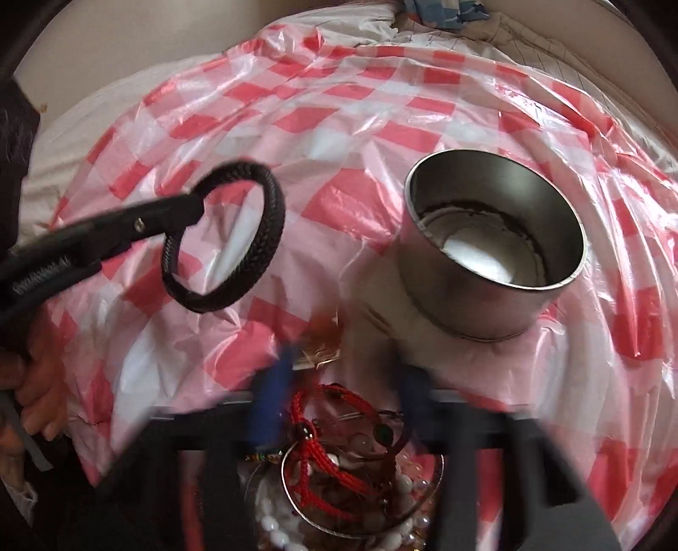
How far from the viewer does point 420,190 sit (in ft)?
0.425

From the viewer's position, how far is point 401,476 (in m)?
0.086

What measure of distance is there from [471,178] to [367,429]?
14.8 cm

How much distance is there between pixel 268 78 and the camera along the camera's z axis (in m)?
0.325

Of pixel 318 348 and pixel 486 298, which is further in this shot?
pixel 318 348

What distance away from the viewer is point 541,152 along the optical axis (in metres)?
0.168

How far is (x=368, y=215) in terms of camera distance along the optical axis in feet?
0.515

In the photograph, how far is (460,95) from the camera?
257mm

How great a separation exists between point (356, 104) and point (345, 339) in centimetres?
26.6

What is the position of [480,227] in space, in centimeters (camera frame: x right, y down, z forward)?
(8.7, -3.5, 14.3)

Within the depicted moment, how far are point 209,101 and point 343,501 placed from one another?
1.490ft

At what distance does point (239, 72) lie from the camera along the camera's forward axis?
11.90 inches

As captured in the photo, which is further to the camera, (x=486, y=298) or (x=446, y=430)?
(x=486, y=298)

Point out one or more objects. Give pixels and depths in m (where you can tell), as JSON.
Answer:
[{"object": "round dish", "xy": [438, 471]}, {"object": "steel cup", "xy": [495, 237], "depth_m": 0.138}, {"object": "red cord bracelet", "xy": [321, 457]}]

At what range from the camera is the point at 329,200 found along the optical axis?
16.2 cm

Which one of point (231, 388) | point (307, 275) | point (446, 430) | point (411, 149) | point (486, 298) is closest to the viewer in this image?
point (446, 430)

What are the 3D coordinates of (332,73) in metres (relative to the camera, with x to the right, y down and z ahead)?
(-0.015, -0.367, 0.346)

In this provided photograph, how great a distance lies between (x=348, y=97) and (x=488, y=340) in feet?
1.024
